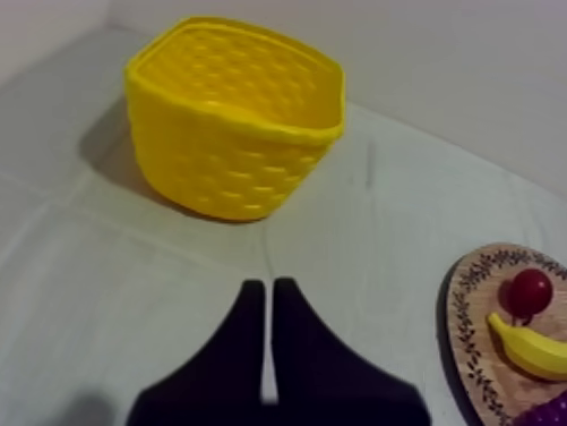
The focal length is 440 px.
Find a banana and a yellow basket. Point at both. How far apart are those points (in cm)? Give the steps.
Banana: pixel (553, 359), depth ~ 33.4 cm
Yellow basket: pixel (234, 91), depth ~ 54.5 cm
Offset across the image ~ 43.2 cm
Depth offset = 54.5 - 33.4 = 21.1 cm
Straight-line distance = sqrt(offset across the image**2 + depth offset**2) = sqrt(43.2**2 + 21.1**2) = 48.1 cm
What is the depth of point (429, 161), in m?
0.62
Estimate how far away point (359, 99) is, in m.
0.68
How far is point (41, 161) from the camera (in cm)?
40.9
